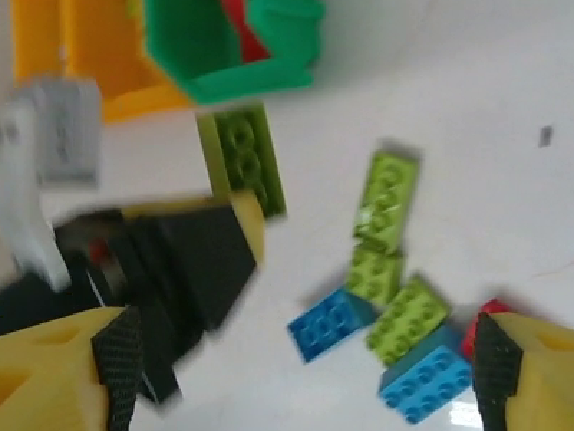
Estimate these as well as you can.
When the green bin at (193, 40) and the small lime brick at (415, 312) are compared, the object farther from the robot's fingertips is the green bin.
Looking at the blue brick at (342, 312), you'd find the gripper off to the left in this shot.
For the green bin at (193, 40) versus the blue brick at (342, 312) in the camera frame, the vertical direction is up.
